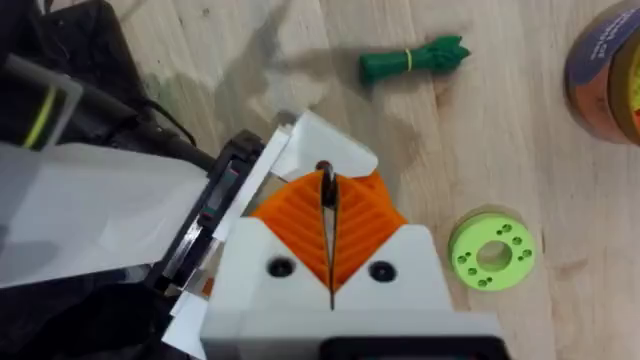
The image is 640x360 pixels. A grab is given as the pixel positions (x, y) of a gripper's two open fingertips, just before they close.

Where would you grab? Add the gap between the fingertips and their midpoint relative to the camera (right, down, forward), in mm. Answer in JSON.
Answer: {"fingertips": [[408, 37], [412, 81]], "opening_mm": 41, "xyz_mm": [84, -112, 355]}

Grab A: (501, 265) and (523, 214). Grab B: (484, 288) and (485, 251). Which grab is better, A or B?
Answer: B

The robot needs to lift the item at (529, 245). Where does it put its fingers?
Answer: [[448, 230], [531, 229]]

